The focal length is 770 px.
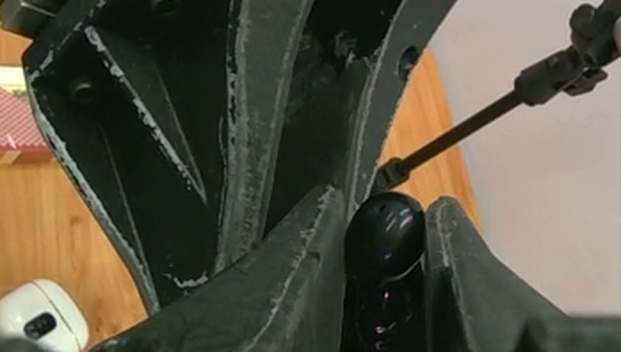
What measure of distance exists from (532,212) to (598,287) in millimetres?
107

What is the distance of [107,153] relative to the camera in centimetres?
18.1

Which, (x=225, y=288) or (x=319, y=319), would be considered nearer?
(x=225, y=288)

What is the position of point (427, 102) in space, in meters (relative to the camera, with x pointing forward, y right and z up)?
(0.869, 0.137, 0.085)

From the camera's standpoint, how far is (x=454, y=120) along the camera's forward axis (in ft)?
2.90

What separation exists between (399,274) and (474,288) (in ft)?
0.15

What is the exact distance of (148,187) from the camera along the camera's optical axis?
173 mm

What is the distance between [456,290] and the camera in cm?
9.4

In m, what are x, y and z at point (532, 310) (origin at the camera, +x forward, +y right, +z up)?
(0.088, 0.026, -0.016)

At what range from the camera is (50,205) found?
1.778 feet

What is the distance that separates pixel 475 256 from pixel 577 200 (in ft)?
2.24

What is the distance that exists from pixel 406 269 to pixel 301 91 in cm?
6.4

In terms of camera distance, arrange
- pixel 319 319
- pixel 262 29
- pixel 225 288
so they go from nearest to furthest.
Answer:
pixel 225 288, pixel 319 319, pixel 262 29

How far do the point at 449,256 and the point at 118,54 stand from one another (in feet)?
0.32

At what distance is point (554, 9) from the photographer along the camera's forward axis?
2.587 feet

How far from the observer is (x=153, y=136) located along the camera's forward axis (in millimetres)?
166

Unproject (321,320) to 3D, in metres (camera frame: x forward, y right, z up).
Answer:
(0.127, 0.002, -0.023)

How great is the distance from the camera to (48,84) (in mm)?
180

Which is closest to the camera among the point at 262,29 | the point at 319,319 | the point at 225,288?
the point at 225,288

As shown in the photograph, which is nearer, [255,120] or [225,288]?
[225,288]

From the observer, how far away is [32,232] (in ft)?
1.73

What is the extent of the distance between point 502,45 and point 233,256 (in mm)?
742
